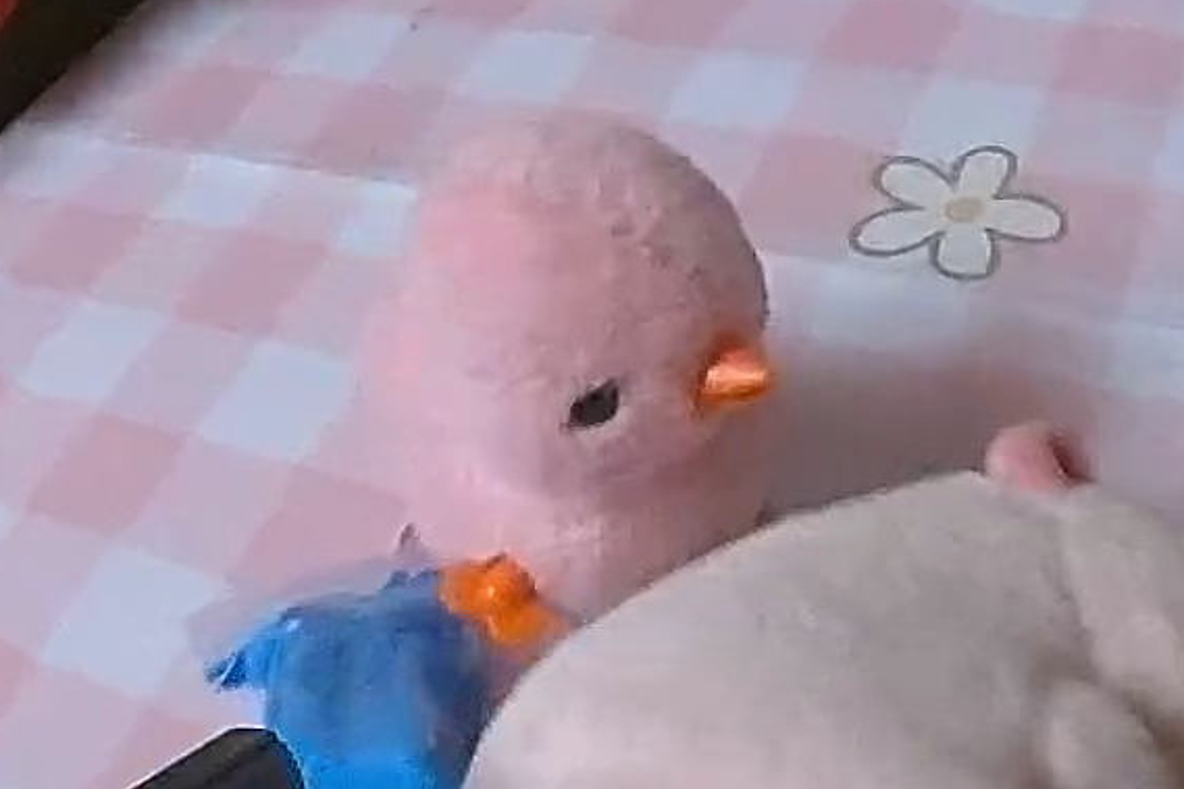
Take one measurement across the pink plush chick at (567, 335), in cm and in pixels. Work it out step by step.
True size ≈ 6.7 cm
Endpoints: (557, 610), (576, 115)
Size in the image = √((576 − 557)² + (610 − 115)²) = 495 px
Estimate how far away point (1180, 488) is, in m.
0.250
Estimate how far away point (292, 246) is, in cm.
32.0
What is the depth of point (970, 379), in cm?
27.2
